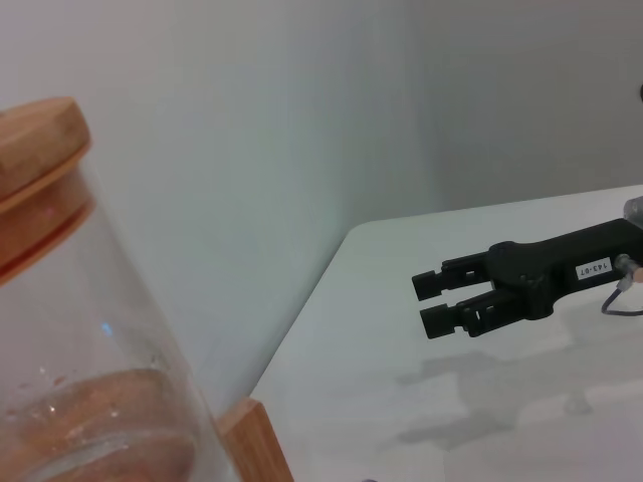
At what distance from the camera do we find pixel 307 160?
632 mm

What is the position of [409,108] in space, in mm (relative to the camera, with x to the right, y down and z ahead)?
(141, -200, 907)

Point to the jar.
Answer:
[70, 372]

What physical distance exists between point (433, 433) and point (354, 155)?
1.322ft

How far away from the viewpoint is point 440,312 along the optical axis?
1.169 feet

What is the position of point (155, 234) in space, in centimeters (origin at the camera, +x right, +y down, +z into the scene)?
(-11.2, -0.7, 43.2)

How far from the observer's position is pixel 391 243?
668mm

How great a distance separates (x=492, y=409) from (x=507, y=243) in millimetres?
113

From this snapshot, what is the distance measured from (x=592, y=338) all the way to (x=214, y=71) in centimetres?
35.3

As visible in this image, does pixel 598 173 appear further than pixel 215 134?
Yes

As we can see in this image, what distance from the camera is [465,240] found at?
0.62 metres

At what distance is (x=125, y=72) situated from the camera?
0.41 metres

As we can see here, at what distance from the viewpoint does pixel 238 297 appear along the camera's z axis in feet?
1.69

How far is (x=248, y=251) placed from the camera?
1.745 ft

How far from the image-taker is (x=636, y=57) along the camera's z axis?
82.0cm

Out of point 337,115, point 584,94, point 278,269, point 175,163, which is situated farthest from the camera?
point 584,94

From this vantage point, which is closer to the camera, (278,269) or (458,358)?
(458,358)

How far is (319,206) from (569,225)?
24.6cm
